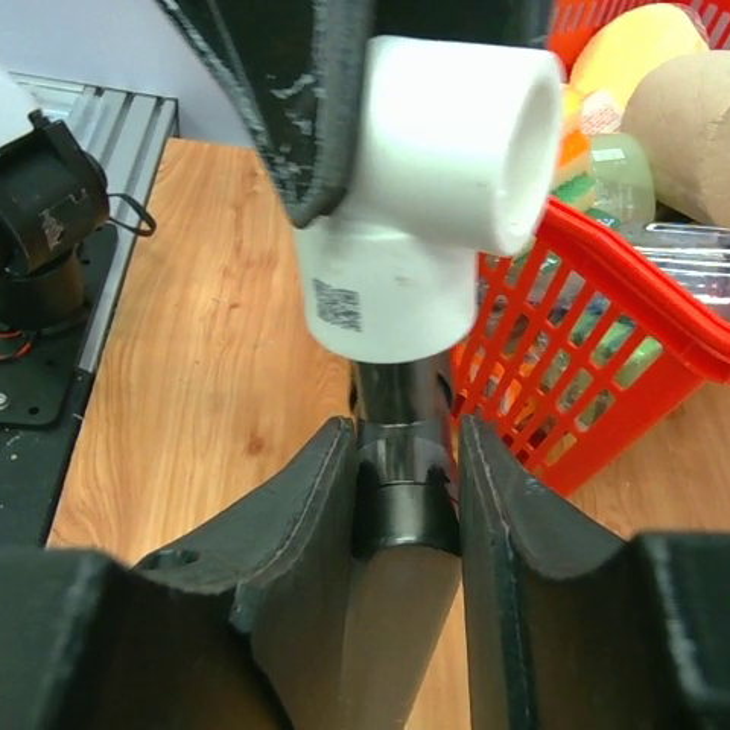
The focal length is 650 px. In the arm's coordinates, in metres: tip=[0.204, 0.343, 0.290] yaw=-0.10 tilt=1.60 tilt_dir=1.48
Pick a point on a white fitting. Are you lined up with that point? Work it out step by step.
White fitting: at (460, 122)
Where the gripper would land if lowered straight down: (381, 440)
Offset right in the image ≈ -0.004 m
Offset up in the image ≈ 0.006 m
Image right, in the arm's axes = (cos(yaw), sin(yaw)) = (cos(-0.10), sin(-0.10)) = (0.995, -0.100)
Image up, in the arm's axes = (-sin(yaw), cos(yaw)) = (0.100, 0.995)
Move = offset right × image right + offset up × image up = -0.004 × (0.995, -0.100) + 0.006 × (0.100, 0.995) = (-0.003, 0.006) m
New position = tip + move = (0.204, 0.343) + (-0.003, 0.006) = (0.201, 0.349) m
Length of the move = √((-0.003)² + 0.006²) = 0.007 m
Lined up (within 0.02 m)? 0.007 < 0.02, so yes
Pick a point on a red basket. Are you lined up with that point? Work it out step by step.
Red basket: at (545, 387)
Where the gripper would land if lowered straight down: (381, 440)
Offset right in the image ≈ 0.122 m
Offset up in the image ≈ 0.155 m
Image right, in the arm's axes = (cos(yaw), sin(yaw)) = (cos(-0.10), sin(-0.10)) = (0.995, -0.100)
Image up, in the arm's axes = (-sin(yaw), cos(yaw)) = (0.100, 0.995)
Move = offset right × image right + offset up × image up = 0.122 × (0.995, -0.100) + 0.155 × (0.100, 0.995) = (0.137, 0.142) m
New position = tip + move = (0.204, 0.343) + (0.137, 0.142) = (0.341, 0.485) m
Length of the move = √(0.137² + 0.142²) = 0.197 m
Lined up (within 0.02 m)? 0.197 ≥ 0.02, so no
